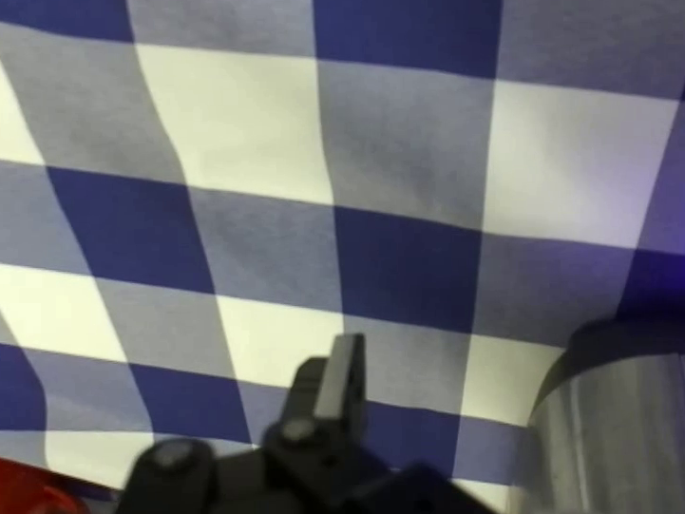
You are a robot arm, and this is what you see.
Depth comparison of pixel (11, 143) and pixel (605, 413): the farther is pixel (11, 143).
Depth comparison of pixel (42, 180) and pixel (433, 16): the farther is pixel (42, 180).
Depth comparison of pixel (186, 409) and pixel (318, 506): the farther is pixel (186, 409).
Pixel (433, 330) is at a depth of 23 centimetres.
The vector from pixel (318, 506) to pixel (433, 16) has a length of 11 centimetres.
